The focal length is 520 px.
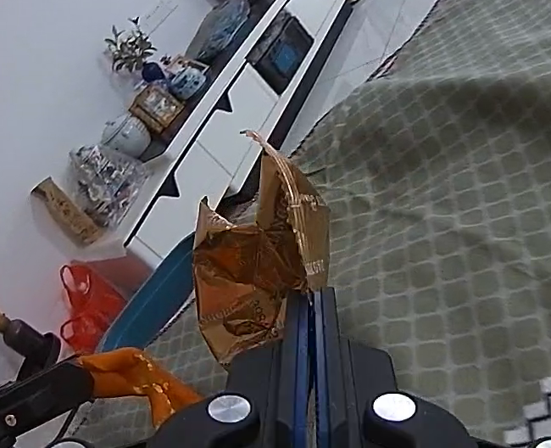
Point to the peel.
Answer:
[136,373]

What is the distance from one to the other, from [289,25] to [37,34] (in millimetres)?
1136

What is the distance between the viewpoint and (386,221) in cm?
22.9

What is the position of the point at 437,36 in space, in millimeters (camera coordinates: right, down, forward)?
(103, -118, 305)

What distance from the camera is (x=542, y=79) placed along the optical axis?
0.195 m

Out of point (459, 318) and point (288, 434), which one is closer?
point (288, 434)

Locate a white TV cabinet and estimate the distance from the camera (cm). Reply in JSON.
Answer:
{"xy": [247, 98], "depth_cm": 205.6}

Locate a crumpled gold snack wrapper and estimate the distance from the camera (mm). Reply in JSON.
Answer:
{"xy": [259, 263], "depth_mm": 144}

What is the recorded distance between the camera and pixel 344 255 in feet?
0.765

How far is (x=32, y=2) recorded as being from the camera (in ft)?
5.861

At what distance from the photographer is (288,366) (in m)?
0.094

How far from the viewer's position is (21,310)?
1.605 m

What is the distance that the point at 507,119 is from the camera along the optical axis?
8.19 inches

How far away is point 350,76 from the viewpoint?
2176mm

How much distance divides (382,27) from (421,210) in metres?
2.332

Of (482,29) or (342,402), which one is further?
(482,29)

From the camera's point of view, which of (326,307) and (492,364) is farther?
(492,364)

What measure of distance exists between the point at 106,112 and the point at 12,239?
0.647m

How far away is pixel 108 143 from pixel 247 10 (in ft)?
3.387

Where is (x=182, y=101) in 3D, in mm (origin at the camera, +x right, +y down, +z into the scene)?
(-368, -475, 1988)
